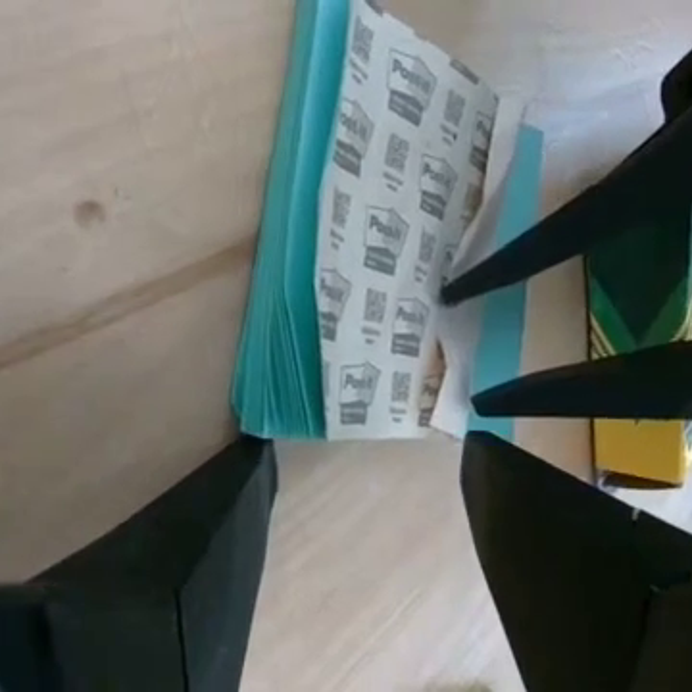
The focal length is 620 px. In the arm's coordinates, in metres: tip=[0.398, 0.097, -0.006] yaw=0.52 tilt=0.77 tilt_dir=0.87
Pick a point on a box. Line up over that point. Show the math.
Box: pixel (666, 270)
Where the gripper would land: (318, 442)
Error right in the image ≈ 0.134 m
Error up in the image ≈ 0.034 m
Image right, in the arm's axes = (cos(yaw), sin(yaw)) = (cos(0.52), sin(0.52)) = (0.868, 0.497)
Image up, in the arm's axes = (-sin(yaw), cos(yaw)) = (-0.497, 0.868)
Move = error right * image right + error up * image up = 0.134 * (0.868, 0.497) + 0.034 * (-0.497, 0.868) = (0.099, 0.096) m
Goal = tip + move = (0.398, 0.097) + (0.099, 0.096) = (0.497, 0.193) m
Length of the move = sqrt(0.099^2 + 0.096^2) = 0.138 m
Lined up to begin with (within 0.02 m)? 0.138 >= 0.02, so no
